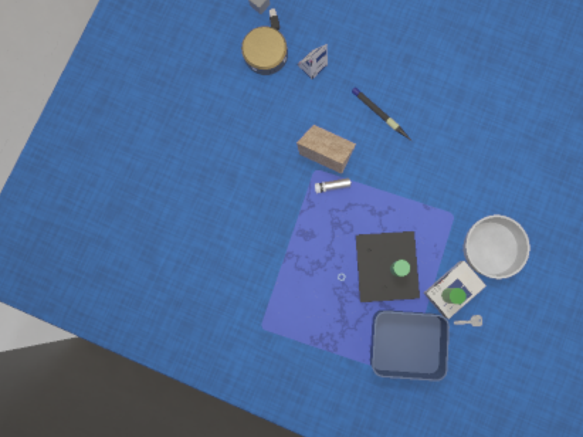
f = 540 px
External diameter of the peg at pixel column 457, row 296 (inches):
1.0 in
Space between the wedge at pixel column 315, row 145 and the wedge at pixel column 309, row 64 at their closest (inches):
3.5 in
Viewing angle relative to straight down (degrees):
9°
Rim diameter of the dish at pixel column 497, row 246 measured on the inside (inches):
4.1 in
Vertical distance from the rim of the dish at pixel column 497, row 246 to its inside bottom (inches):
1.6 in
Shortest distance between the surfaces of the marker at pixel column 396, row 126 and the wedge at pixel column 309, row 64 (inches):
2.7 in
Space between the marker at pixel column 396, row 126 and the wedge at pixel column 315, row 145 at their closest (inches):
2.7 in
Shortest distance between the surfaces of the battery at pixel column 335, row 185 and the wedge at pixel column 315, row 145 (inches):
0.5 in
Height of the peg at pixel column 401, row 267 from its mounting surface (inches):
2.4 in
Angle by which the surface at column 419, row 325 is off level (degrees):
0°
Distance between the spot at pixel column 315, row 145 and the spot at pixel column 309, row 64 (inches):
5.8 in
